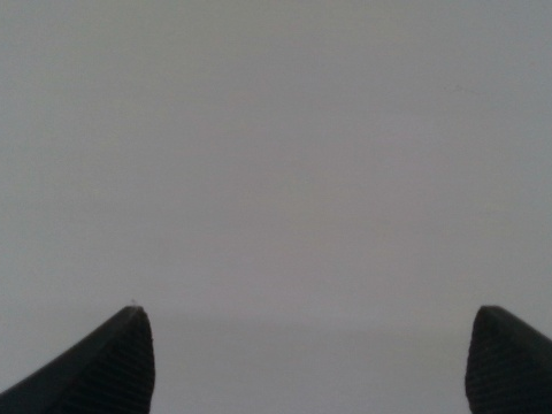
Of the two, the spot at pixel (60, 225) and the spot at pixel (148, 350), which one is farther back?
The spot at pixel (60, 225).
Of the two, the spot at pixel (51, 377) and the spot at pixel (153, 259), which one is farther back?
The spot at pixel (153, 259).
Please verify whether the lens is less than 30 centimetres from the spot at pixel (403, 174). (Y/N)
N.
